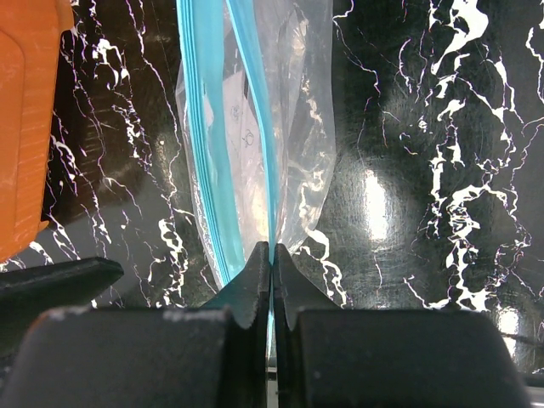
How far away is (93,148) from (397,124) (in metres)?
0.32

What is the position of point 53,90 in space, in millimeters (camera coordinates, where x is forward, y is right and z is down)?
(318, -215, -113)

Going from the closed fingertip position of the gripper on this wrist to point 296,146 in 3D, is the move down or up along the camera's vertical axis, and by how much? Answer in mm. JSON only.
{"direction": "up", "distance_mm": 76}

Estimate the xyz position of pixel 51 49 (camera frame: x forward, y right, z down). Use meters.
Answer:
(0.293, -0.199, -0.140)

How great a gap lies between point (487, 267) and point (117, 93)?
401 millimetres

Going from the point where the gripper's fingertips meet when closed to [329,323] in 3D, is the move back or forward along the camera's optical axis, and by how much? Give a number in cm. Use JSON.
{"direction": "back", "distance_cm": 11.6}

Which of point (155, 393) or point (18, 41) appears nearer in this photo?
point (155, 393)

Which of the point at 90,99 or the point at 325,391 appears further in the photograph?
the point at 90,99

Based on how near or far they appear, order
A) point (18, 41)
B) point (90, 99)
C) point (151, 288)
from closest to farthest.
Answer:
1. point (18, 41)
2. point (90, 99)
3. point (151, 288)

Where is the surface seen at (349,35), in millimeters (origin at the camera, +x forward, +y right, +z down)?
(266, 60, -139)

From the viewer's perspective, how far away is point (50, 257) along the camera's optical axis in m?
0.45

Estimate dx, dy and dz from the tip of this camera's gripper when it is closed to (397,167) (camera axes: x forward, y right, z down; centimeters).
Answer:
(14.9, 11.1, -5.6)

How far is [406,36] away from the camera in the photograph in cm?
25.7

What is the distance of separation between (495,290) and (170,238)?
1.143 ft

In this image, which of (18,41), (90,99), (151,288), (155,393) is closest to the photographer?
(155,393)

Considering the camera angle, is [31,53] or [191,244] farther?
[191,244]

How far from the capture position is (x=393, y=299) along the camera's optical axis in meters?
0.35

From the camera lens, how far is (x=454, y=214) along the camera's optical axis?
30.3 centimetres

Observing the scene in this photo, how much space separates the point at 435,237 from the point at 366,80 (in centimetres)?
16.0

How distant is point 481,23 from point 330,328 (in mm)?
296

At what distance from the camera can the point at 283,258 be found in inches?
4.80

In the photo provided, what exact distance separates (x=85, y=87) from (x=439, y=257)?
39.6cm

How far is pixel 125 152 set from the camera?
0.36 m

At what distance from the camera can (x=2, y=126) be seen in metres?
0.28

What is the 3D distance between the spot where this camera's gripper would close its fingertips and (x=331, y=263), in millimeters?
216

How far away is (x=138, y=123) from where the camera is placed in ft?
1.12

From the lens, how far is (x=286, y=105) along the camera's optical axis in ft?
0.96
